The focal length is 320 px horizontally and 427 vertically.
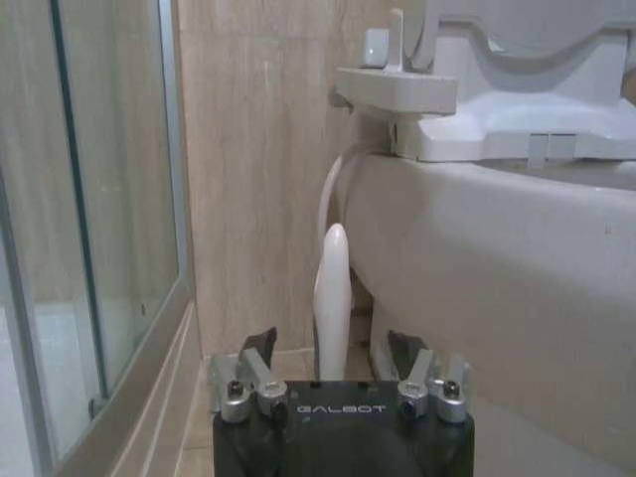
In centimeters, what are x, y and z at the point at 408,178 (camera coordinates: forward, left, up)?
(41.2, -11.1, 6.1)

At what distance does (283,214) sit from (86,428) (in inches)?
18.35

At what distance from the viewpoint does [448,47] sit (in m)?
0.445

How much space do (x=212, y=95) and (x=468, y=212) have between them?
20.78 inches

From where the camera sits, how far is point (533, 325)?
0.284 m

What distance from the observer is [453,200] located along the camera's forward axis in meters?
0.347

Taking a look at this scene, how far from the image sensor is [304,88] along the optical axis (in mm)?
695

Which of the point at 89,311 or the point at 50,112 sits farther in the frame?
the point at 89,311

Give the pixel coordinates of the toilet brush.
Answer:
(332, 298)

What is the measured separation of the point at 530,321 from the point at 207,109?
2.003ft

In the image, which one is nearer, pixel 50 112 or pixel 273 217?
pixel 50 112

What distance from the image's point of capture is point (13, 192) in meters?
0.282

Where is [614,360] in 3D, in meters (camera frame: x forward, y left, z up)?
(0.240, -0.220, -0.066)

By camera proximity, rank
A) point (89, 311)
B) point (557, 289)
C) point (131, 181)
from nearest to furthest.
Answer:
point (557, 289), point (89, 311), point (131, 181)

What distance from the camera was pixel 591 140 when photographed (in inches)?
18.61

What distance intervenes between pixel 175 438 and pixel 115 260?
0.735 ft

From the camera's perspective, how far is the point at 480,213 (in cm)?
32.1

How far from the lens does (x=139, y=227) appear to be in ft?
1.891
